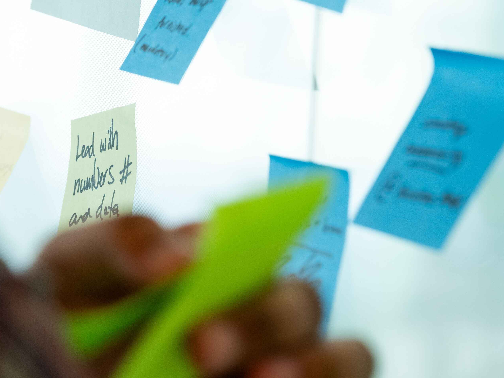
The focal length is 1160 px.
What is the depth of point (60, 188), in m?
0.605
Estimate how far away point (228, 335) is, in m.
0.287
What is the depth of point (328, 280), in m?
0.468
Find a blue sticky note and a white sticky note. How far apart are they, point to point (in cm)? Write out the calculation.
Blue sticky note: pixel (445, 146), depth ≈ 42.2 cm
White sticky note: pixel (100, 168), depth ≈ 57.6 cm
Gap in the image plane ≈ 12.9 cm
Depth gap = 57.6 − 42.2 = 15.4 cm
Straight-line distance = √(gap in the image plane² + depth gap²) = √(12.9² + 15.4²) = 20.1 cm
